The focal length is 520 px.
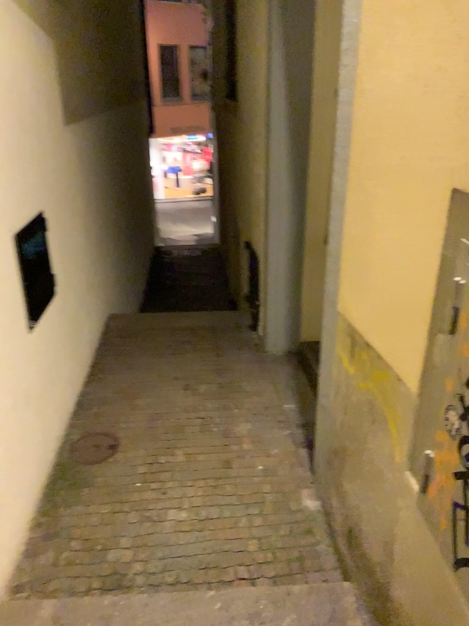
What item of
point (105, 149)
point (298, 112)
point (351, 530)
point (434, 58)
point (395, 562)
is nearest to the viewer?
point (434, 58)

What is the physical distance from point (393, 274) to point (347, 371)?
66cm

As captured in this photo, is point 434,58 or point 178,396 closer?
point 434,58

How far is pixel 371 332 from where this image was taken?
70.7 inches

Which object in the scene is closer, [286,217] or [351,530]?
[351,530]

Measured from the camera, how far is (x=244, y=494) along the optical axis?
106 inches

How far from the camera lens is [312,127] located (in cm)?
345

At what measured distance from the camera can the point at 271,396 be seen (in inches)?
139

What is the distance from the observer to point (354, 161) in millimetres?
1962

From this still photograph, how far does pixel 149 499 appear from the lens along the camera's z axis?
2.66 m

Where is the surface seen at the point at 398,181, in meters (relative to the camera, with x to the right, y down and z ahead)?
(0.47, -0.36, 1.49)

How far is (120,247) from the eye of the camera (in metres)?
4.90

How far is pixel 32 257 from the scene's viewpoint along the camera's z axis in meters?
2.45

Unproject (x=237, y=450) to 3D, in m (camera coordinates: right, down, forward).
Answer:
(0.02, 0.83, 3.02)

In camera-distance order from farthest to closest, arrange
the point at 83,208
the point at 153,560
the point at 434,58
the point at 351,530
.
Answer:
the point at 83,208 > the point at 153,560 > the point at 351,530 > the point at 434,58

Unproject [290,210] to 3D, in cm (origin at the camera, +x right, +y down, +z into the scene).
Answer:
(41, -68, 371)

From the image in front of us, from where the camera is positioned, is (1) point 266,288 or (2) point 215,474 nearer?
(2) point 215,474

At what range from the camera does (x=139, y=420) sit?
130 inches

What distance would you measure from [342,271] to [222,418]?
151 centimetres

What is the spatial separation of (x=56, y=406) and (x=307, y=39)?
2.69 m

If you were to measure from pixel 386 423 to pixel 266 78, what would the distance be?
285 cm

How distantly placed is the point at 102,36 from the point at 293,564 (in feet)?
14.5

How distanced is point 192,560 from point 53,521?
2.43ft
